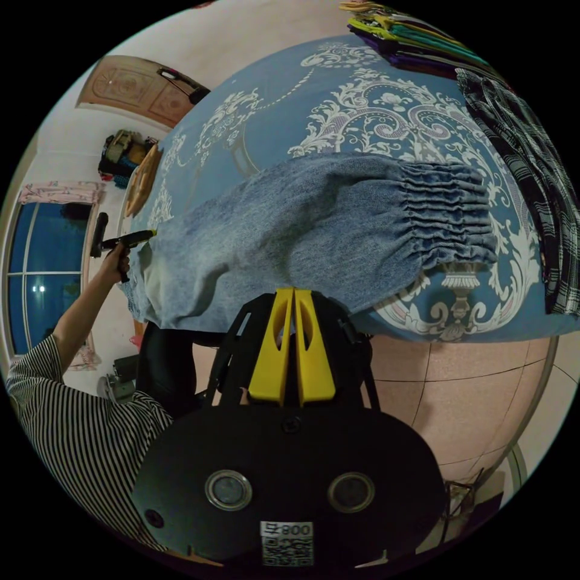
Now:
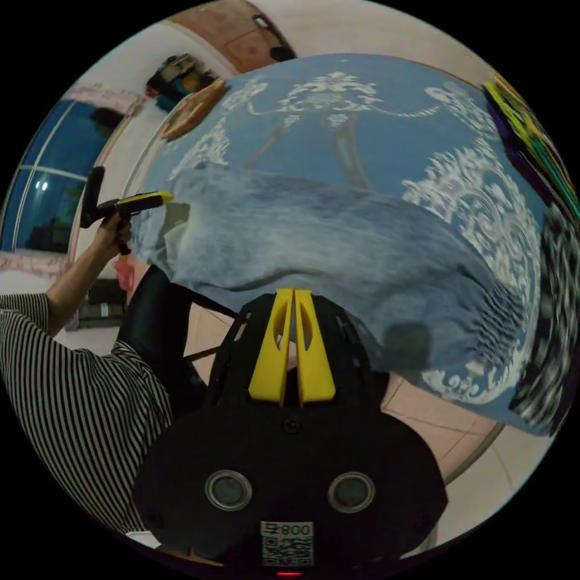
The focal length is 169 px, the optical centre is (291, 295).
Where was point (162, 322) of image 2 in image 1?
[166, 366]
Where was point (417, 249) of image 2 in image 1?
[288, 194]
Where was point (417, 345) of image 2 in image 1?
[346, 285]
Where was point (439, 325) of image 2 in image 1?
[354, 251]
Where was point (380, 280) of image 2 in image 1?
[270, 241]
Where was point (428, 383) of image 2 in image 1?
[406, 329]
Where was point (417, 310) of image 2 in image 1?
[323, 248]
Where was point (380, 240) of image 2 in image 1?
[259, 209]
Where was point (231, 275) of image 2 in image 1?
[189, 302]
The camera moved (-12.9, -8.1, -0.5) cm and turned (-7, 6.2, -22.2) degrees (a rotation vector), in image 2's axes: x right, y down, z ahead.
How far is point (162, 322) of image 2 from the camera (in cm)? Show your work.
Match in image 1: (166, 366)
Lens distortion: too large to triangulate
Depth ≈ 41.2 cm
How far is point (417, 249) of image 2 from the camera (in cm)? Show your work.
Match in image 1: (288, 194)
Lens distortion: too large to triangulate
Depth ≈ 17.2 cm
